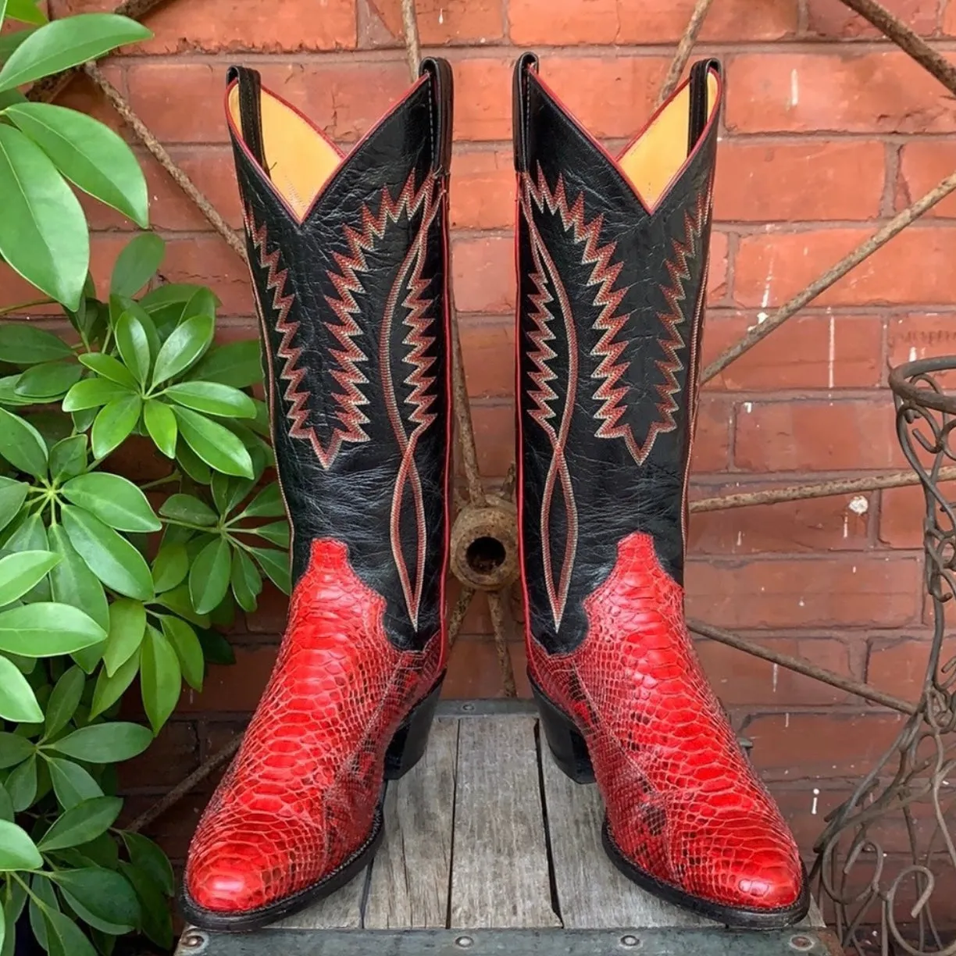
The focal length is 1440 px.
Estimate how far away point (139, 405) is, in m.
0.712
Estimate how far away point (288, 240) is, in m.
0.645
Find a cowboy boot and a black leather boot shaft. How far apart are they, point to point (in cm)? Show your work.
Cowboy boot: at (628, 502), depth ≈ 67.8 cm
Black leather boot shaft: at (605, 340), depth ≈ 65.2 cm
Difference in the image plane ≈ 7.5 cm
Depth difference = 67.8 - 65.2 = 2.6 cm
Total distance = √(difference in the image plane² + depth difference²) = √(7.5² + 2.6²) = 7.9 cm
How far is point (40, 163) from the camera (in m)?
0.618
